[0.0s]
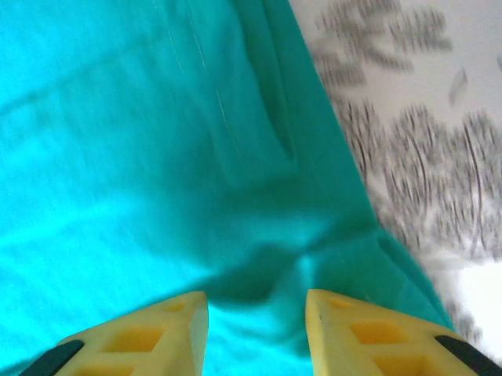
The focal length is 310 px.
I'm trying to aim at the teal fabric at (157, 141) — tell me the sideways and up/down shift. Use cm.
Left: 3cm, then up: 4cm.
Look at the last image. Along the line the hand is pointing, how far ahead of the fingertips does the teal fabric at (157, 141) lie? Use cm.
2cm.
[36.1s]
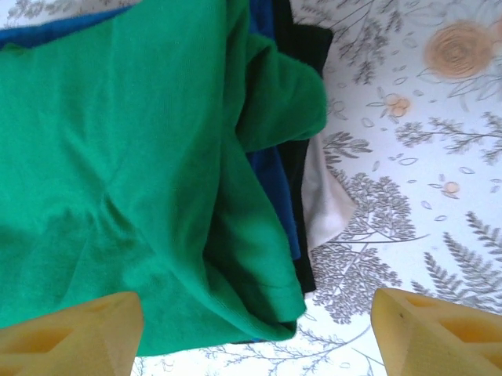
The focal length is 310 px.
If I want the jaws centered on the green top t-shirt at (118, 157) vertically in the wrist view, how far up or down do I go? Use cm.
Up: 2cm.
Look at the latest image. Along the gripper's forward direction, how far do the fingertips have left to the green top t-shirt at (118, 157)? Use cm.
7cm.
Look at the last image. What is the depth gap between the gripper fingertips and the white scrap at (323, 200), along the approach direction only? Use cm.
13cm.
